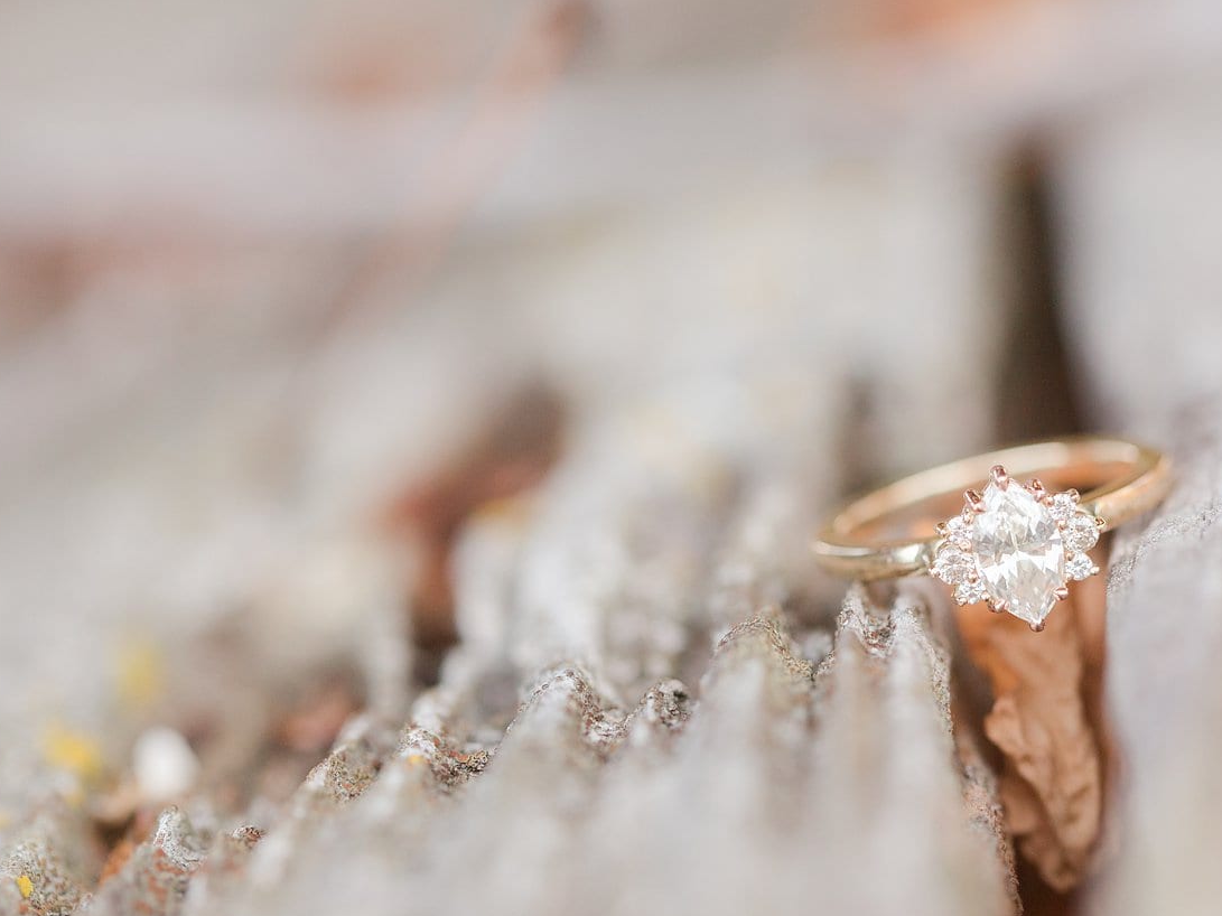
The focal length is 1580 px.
### For this photo, is the diamond cluster at pixel (1016, 548) or the ring shank at pixel (941, 495) closer to the camera?
the diamond cluster

### distance camera the center stone at pixel (1017, 552)
~8.1 centimetres

### depth from camera for the dried brown leaf at pixel (1048, 730)
~8.0 centimetres

### In this photo, does the engagement ring at pixel (999, 522) lie less than 20 centimetres from the point the shot was taken from? Return a boolean.
true

### If I'm looking through this camera, how far away is point (972, 367)?
~11.6 centimetres

### Who's closer to the camera, point (1148, 194) or point (214, 725)?
point (214, 725)

### Find the distance between point (430, 489) and the camera.
~11.4 centimetres

### how far is the ring shank at pixel (941, 495) from the engagement ring at pixel (999, 522) in real life
~2.1 centimetres

